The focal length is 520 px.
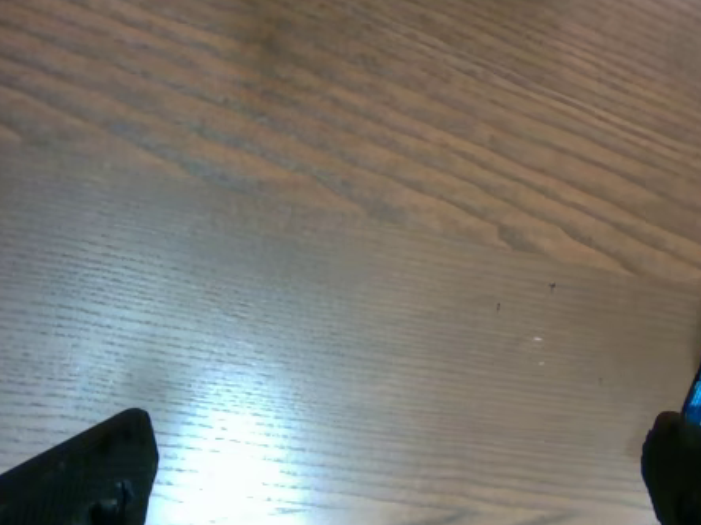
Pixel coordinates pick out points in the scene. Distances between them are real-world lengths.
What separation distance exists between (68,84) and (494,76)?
20.9 cm

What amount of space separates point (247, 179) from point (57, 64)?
0.310 feet

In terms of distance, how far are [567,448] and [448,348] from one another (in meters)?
0.12

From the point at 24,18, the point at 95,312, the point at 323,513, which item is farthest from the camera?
the point at 323,513

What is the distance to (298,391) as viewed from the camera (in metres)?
0.30

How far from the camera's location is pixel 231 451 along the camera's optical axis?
0.974 ft

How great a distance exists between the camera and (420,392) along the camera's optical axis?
0.31 m

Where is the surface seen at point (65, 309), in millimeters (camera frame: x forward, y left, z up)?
(263, 138, -23)

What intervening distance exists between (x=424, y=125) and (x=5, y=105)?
19.5 centimetres

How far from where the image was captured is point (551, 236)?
0.30m

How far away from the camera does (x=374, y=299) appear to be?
0.29m

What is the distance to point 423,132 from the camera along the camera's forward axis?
27.4cm

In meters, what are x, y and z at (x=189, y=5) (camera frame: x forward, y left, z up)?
(0.241, 0.073, 0.118)

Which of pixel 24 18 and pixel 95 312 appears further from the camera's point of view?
pixel 95 312

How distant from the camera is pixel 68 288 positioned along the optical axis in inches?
10.27

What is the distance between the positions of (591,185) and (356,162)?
0.15 m

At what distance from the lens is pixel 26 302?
25.9cm

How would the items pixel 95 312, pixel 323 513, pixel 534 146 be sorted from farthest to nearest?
pixel 323 513 > pixel 534 146 > pixel 95 312

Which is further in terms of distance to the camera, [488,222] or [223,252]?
[488,222]

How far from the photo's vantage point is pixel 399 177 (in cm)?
27.8

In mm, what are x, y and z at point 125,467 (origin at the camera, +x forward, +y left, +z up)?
(95, 40, -36)

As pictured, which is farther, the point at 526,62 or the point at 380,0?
the point at 526,62

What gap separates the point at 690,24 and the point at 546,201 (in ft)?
0.46
